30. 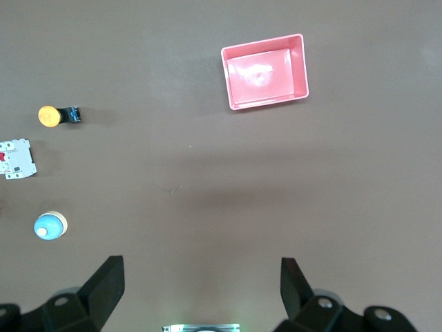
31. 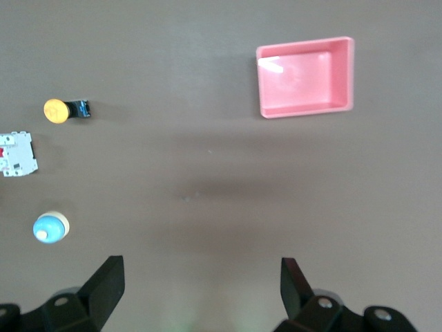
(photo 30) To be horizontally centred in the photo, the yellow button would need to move right.
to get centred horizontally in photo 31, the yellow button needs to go right.
